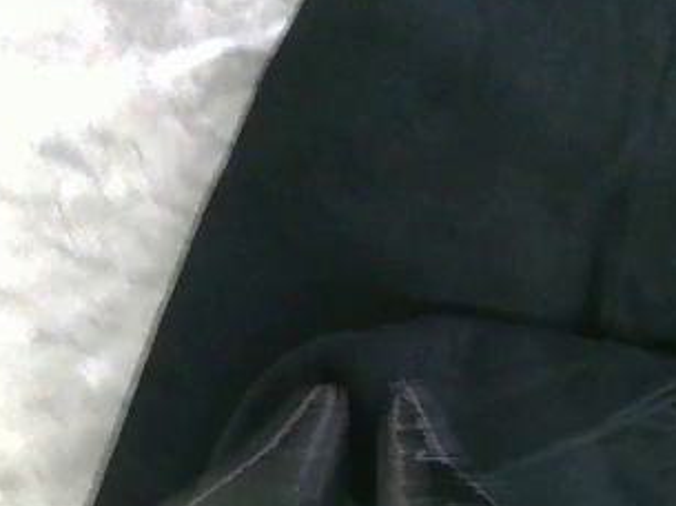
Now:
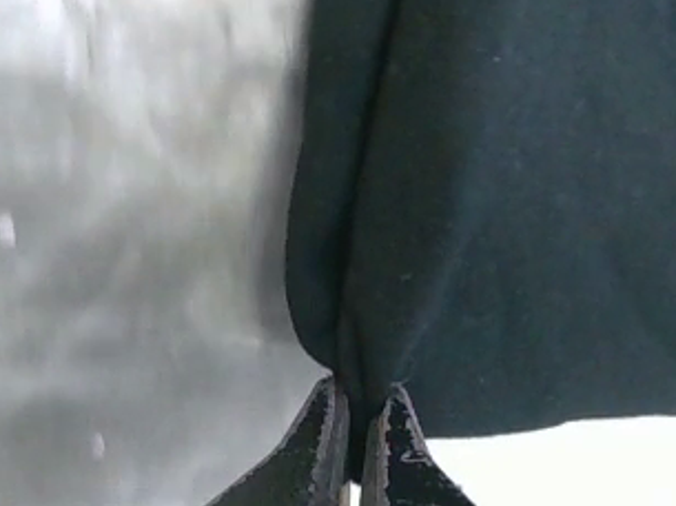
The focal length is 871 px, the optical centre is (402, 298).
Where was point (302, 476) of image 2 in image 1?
on the gripper
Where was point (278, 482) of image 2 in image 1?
on the gripper
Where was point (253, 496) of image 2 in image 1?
on the gripper
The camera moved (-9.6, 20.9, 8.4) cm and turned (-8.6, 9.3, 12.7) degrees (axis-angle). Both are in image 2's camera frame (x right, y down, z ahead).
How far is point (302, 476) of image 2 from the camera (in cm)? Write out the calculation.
In image 1: it moves with the camera, so can't triangulate
Depth ≈ 9.9 cm
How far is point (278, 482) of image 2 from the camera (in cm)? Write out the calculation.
In image 1: it moves with the camera, so can't triangulate
Depth ≈ 9.7 cm
